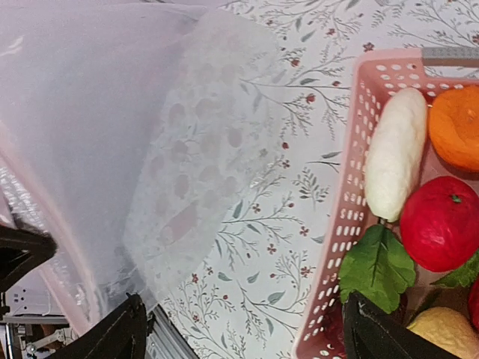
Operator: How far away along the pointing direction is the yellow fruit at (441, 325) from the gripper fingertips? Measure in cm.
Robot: 0.7 cm
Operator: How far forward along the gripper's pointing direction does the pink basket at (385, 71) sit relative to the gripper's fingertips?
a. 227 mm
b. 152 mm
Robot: b
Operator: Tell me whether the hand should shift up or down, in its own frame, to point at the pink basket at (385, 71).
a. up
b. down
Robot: a
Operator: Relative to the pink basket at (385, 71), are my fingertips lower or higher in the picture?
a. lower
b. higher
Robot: a
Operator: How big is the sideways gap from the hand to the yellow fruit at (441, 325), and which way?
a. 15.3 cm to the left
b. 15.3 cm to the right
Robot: b
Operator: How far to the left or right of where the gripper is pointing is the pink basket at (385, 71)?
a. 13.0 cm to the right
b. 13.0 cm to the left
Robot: a
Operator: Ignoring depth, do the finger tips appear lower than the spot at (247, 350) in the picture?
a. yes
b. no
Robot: b
